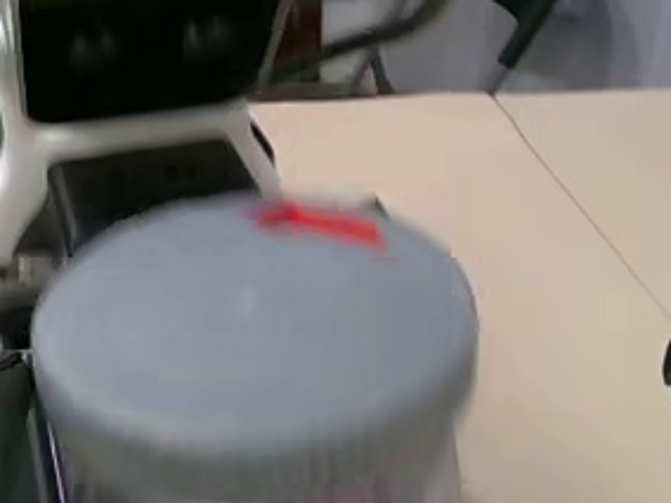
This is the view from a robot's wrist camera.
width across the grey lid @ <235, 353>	4 centimetres
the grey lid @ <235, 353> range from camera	9 centimetres
